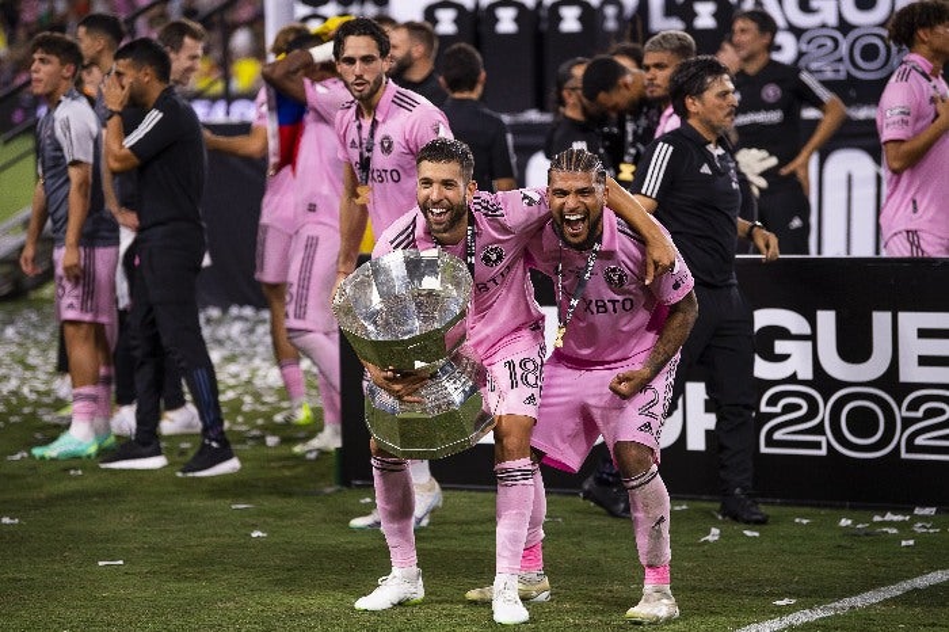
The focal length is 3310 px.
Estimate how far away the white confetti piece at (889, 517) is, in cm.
1480.8
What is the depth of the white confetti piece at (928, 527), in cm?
1437.7
